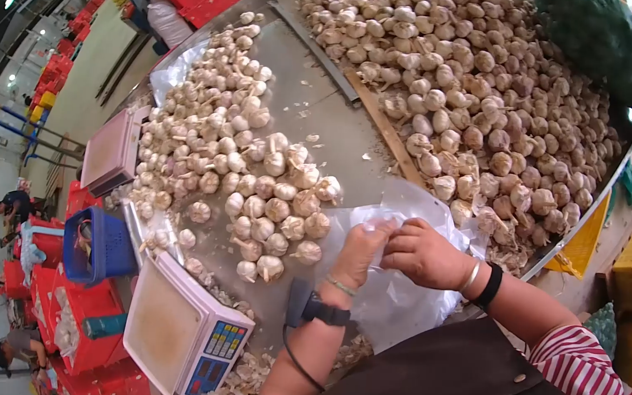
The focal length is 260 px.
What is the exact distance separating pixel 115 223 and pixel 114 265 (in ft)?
0.43

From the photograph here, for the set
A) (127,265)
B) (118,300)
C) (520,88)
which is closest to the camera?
(520,88)

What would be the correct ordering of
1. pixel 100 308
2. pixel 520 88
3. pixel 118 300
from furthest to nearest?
1. pixel 118 300
2. pixel 100 308
3. pixel 520 88

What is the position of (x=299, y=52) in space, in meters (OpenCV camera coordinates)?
(-0.049, -0.425, 0.661)

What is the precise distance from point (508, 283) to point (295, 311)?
0.996 feet

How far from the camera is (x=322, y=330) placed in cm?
31.6

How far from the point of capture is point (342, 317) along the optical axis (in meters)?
0.33

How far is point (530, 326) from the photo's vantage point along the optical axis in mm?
226

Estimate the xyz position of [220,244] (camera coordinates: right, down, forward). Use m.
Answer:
(-0.244, 0.117, 0.610)

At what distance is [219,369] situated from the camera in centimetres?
49.8

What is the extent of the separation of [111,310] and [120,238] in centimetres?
55.9

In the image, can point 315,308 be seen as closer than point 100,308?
Yes

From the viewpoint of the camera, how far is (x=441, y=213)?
39.2 cm

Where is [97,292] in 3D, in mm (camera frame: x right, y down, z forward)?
(-1088, 457, 848)

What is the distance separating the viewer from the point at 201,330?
46.3 centimetres

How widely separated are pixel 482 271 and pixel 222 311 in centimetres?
50.4

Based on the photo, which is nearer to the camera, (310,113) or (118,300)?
(310,113)

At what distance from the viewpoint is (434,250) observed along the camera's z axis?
0.31 meters

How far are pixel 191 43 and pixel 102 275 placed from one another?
0.87 meters

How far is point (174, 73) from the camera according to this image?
0.74m

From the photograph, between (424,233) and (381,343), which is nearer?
(424,233)

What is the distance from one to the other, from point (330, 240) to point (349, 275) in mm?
170

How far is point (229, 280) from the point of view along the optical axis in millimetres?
581
